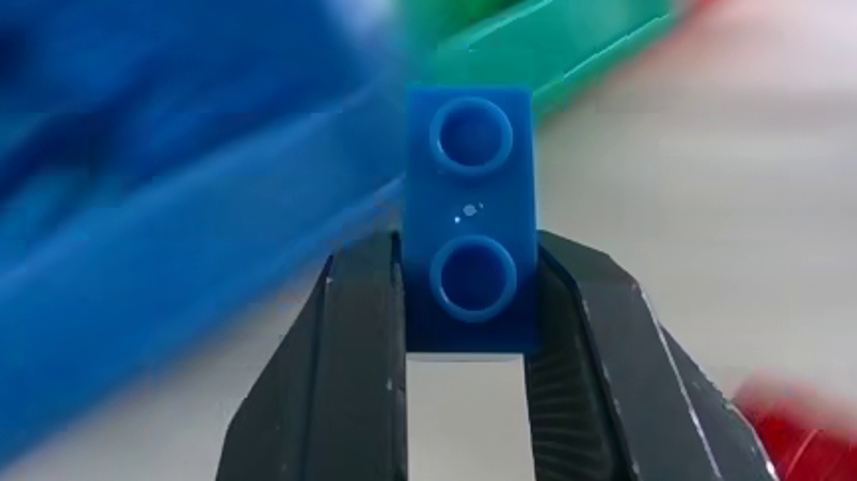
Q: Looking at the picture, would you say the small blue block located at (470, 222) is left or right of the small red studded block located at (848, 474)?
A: left
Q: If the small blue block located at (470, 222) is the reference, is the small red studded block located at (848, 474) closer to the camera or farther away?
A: farther
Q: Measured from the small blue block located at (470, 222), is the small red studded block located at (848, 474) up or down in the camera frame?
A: down
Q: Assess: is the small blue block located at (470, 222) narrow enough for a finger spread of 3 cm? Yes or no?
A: yes
